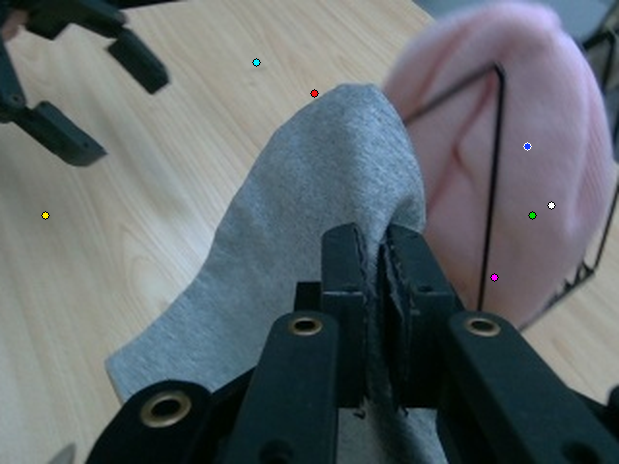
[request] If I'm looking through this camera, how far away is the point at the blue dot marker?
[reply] approx. 18.8 centimetres
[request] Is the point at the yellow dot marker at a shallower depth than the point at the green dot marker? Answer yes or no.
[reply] no
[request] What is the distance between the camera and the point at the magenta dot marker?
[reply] approx. 23.8 centimetres
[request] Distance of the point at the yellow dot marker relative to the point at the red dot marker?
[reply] approx. 26.6 centimetres
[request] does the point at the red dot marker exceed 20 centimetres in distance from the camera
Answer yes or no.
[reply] yes
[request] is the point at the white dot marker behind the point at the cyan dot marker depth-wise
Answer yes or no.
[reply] no
